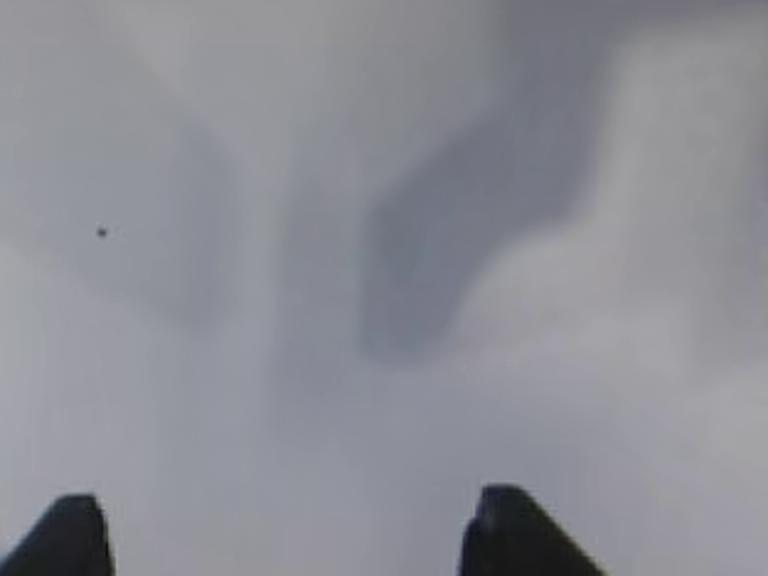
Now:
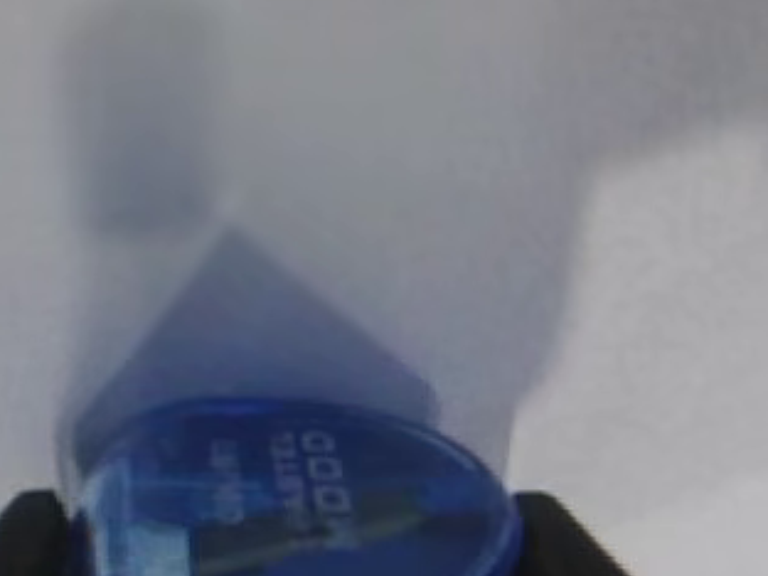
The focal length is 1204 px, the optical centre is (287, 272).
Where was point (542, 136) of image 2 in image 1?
out of view
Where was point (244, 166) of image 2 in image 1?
out of view
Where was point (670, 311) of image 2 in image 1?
out of view
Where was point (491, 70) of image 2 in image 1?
out of view
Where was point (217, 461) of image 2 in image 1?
out of view
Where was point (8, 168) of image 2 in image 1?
out of view
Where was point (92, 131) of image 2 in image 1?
out of view
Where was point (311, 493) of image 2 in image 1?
out of view
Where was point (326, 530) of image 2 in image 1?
out of view
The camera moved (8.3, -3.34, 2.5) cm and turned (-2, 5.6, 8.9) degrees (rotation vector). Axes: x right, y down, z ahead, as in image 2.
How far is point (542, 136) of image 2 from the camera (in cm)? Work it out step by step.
Match in image 1: out of view, so can't triangulate
Depth ≈ 11.3 cm
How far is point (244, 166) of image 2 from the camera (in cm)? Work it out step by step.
Match in image 1: out of view, so can't triangulate
Depth ≈ 11.2 cm
